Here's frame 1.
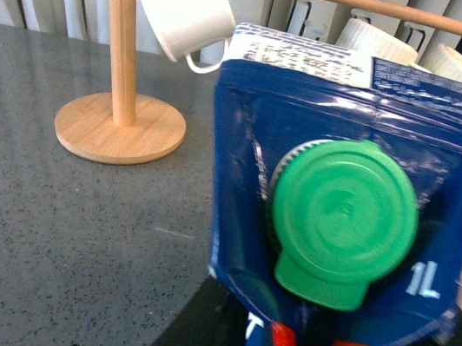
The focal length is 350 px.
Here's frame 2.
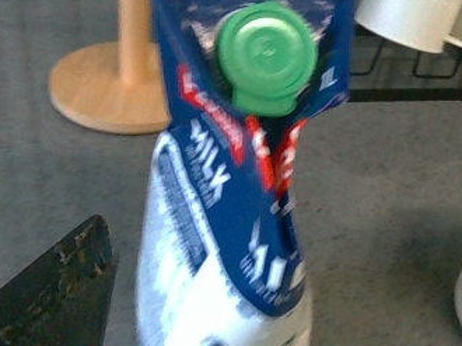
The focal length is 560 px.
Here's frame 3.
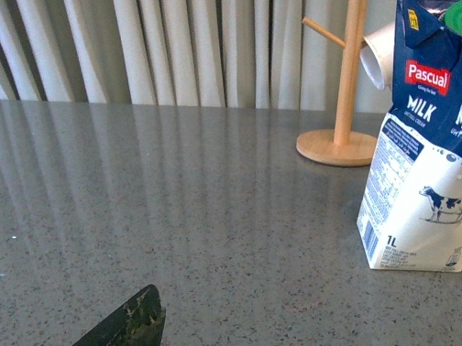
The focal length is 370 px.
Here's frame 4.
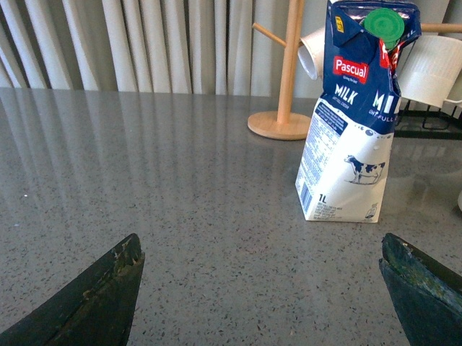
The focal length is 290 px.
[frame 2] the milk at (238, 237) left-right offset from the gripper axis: Left: 2.4 centimetres.
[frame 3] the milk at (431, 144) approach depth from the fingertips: 15.1 centimetres.
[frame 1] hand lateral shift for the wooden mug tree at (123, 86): Left: 15.3 centimetres.
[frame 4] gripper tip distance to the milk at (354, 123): 17.8 centimetres.
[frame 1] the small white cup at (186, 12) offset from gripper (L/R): Left: 7.8 centimetres.
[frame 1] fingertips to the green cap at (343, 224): Right: 0.5 centimetres / up: 2.5 centimetres / back: 2.3 centimetres.
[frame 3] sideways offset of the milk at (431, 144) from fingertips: Right: 9.4 centimetres.
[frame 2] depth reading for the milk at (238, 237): 17.7 centimetres.
